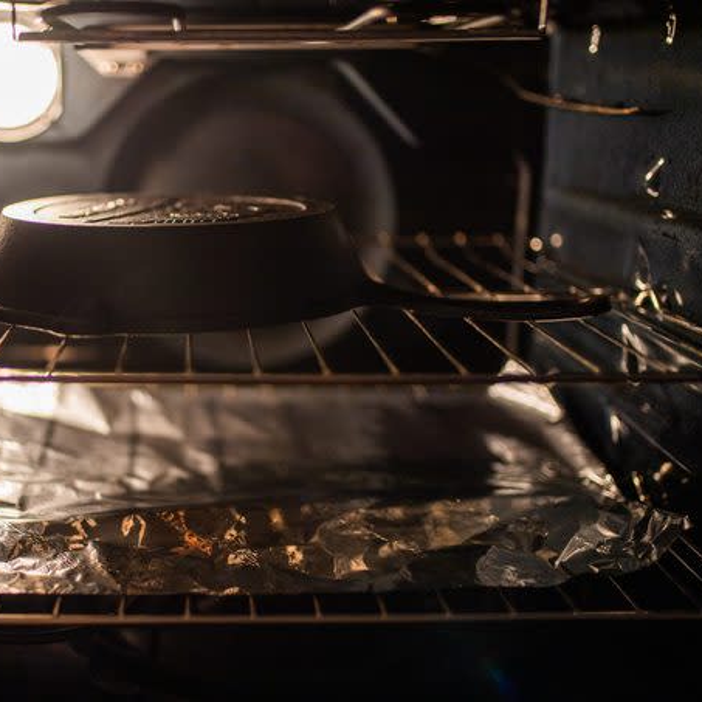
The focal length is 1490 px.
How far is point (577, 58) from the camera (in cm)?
111.9
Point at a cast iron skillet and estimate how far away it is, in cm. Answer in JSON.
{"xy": [197, 268], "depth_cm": 89.6}
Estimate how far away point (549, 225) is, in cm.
119.8
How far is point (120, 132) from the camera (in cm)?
120.2
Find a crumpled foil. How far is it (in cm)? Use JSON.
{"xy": [261, 495], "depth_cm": 104.5}
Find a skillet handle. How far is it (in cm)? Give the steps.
Location: (492, 304)
Opposite edges: (364, 298), (609, 307)
Size in pixels = sqrt((609 - 364)**2 + (307 - 298)**2) = 245 px
True size ~ 14.7 cm
Distance from the camera = focal length * true size / size in pixels = 1490 * 14.7 / 245 = 89.4 cm
